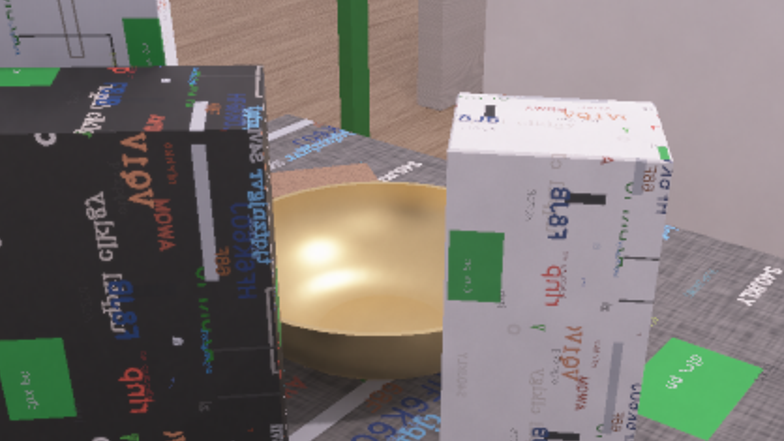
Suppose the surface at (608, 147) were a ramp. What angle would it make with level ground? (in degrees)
roughly 1°
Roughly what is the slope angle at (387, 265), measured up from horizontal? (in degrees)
roughly 33°
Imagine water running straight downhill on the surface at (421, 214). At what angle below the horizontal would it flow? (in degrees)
roughly 65°
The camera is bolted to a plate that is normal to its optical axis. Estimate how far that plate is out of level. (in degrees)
roughly 65°
